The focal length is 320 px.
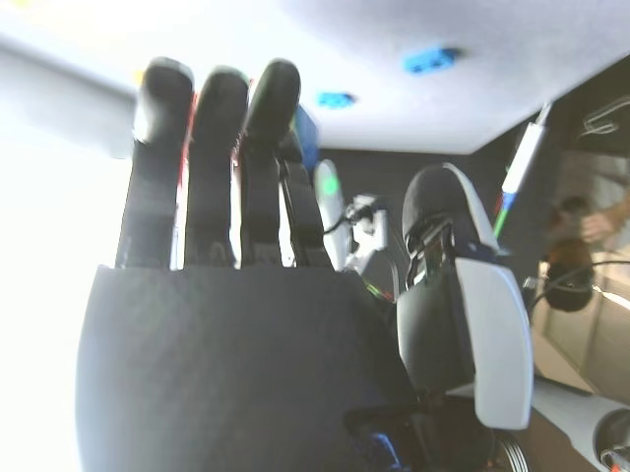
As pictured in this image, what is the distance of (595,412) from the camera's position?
45.1 centimetres

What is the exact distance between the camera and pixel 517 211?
1.141 meters

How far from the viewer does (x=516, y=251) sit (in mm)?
1145
